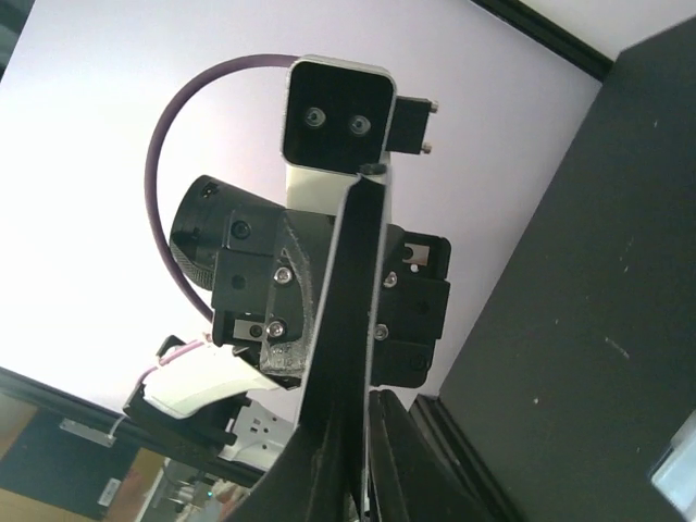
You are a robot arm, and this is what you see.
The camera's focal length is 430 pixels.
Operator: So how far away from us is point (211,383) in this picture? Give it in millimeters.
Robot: 391 millimeters
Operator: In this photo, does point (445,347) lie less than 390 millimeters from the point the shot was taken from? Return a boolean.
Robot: false
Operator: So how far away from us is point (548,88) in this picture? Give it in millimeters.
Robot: 805 millimeters
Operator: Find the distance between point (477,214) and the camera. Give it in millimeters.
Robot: 832 millimeters
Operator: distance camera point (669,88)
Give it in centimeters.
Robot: 59.3 centimeters
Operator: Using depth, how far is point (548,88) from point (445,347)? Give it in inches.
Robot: 21.4 inches
